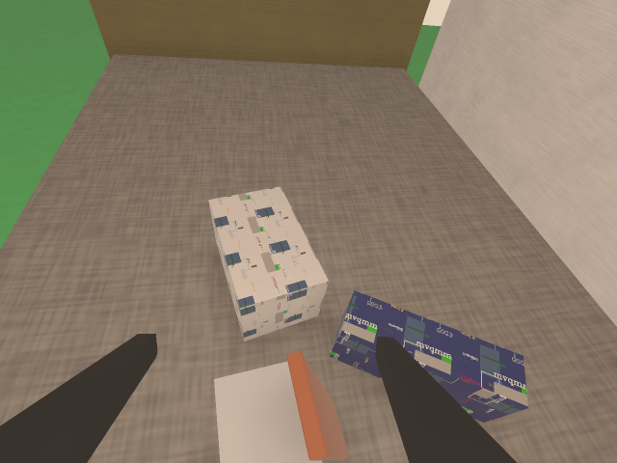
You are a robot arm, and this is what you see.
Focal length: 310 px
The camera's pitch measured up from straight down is 41°.
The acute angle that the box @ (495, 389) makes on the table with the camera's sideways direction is 21°.
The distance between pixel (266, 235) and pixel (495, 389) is 10 in.
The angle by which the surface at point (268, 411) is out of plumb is 90°.
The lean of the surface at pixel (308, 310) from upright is 0°.
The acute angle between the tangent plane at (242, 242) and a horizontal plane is 0°.
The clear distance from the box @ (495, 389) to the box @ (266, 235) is 1 in.
